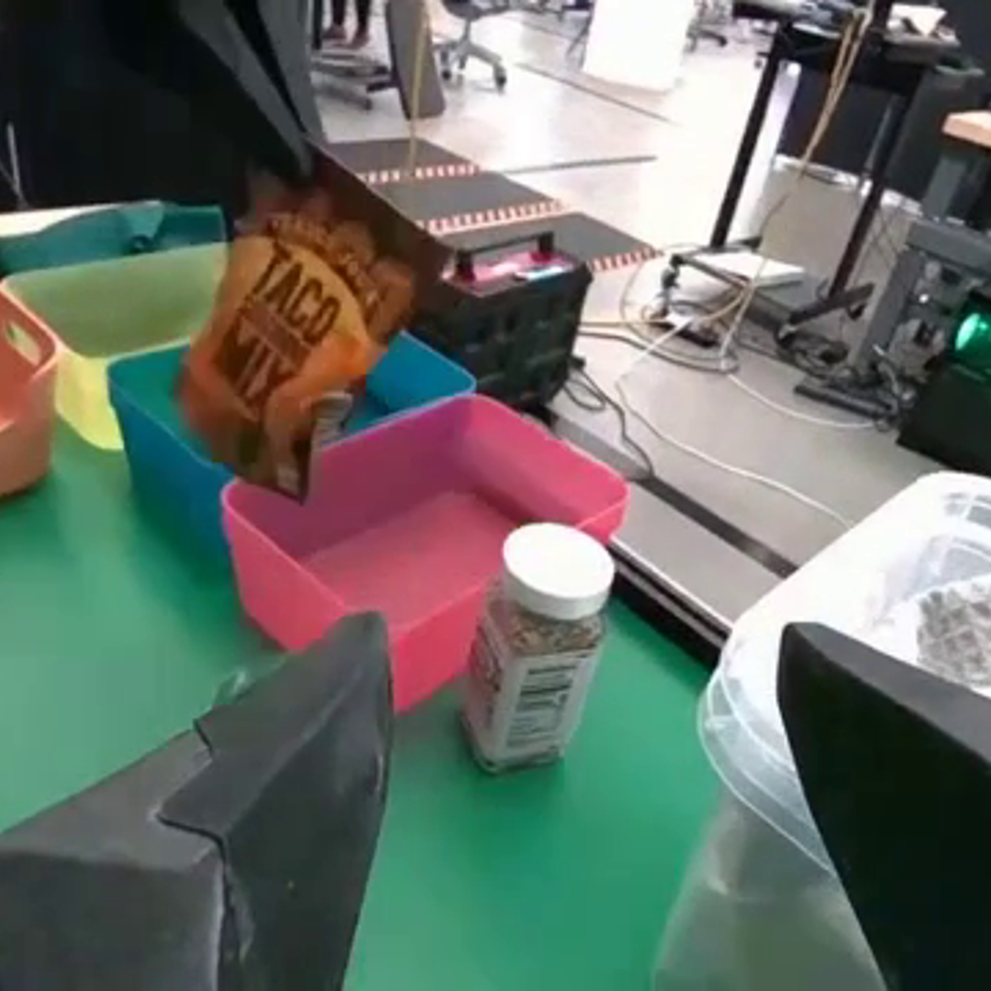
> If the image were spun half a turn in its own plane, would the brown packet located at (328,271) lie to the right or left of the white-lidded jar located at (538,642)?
Right
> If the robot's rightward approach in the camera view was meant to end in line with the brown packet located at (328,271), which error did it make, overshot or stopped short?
Overshot
